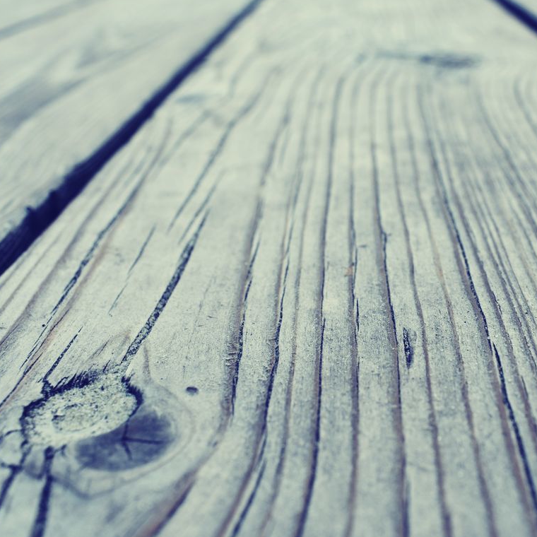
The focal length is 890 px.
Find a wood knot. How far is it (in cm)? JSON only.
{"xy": [98, 422], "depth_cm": 10.6}
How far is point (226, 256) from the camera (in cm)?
13.8
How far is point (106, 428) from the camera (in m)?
0.105
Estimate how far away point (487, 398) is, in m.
0.105
